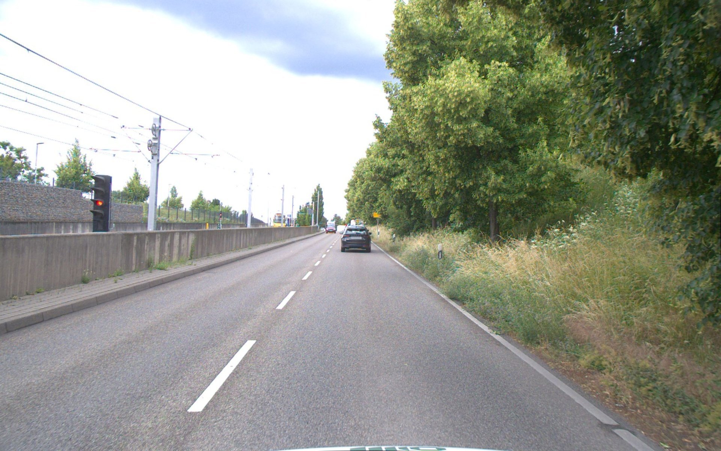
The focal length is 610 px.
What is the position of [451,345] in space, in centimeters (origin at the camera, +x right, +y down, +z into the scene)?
(113, 155, 799)

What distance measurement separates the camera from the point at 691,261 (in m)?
6.50

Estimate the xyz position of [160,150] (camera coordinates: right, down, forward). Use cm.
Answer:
(-1094, -363, 3226)

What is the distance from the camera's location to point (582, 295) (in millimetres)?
8461

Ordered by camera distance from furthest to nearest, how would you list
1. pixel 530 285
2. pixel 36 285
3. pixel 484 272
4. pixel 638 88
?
1. pixel 484 272
2. pixel 36 285
3. pixel 530 285
4. pixel 638 88

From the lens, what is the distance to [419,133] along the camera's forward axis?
57.6 feet

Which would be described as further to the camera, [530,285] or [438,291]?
[438,291]

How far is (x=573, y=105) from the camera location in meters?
6.15

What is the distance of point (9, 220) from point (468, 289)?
2354 centimetres

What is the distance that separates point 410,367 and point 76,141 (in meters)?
52.4

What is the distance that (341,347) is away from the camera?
7653 mm

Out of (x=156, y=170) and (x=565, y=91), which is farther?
(x=156, y=170)

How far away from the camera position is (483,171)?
1680 centimetres

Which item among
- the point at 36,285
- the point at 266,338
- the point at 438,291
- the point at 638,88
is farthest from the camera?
the point at 438,291

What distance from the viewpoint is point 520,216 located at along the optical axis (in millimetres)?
21002

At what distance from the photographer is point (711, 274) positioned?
5.99 meters

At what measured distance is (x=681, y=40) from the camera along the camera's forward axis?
4.48 m

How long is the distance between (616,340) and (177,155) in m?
28.5

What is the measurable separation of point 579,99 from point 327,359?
3.80 m

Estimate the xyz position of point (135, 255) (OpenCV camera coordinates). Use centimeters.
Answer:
(-615, 84, 1616)

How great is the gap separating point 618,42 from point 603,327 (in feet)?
11.1

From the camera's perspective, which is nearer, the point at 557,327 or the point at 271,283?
the point at 557,327

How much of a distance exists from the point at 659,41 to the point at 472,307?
23.6 ft
